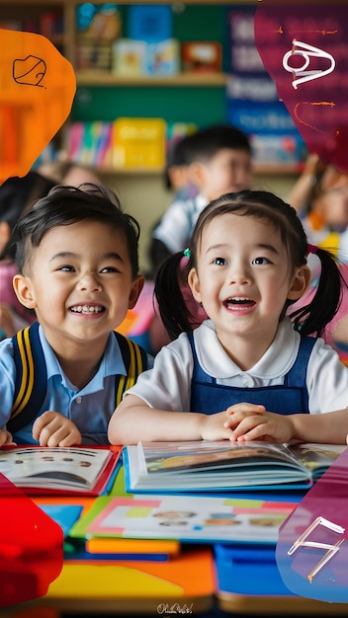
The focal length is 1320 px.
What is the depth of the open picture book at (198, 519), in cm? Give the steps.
Edge pixels: (83, 516), (284, 521)
True size ≈ 19.2 cm
Apparent size = √((284 − 83)² + (521 − 516)²) = 201 px
Depth = focal length × true size ÷ apparent size = 1320 × 19.2 ÷ 201 = 126.1 cm
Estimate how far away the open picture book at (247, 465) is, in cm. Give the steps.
Edge pixels: (123, 458), (342, 453)
True size ≈ 22.9 cm
Apparent size = √((342 − 123)² + (458 − 453)²) = 219 px
Depth = focal length × true size ÷ apparent size = 1320 × 22.9 ÷ 219 = 138.0 cm
